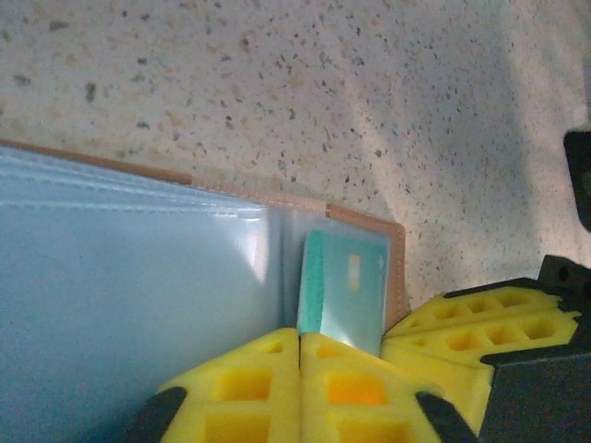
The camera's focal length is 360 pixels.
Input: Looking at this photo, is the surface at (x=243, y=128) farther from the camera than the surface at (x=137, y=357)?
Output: yes
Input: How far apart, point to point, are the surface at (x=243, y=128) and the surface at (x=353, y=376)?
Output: 7.3 centimeters
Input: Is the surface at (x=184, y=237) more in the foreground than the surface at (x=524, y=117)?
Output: yes
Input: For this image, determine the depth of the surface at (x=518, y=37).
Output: 25.7 centimeters
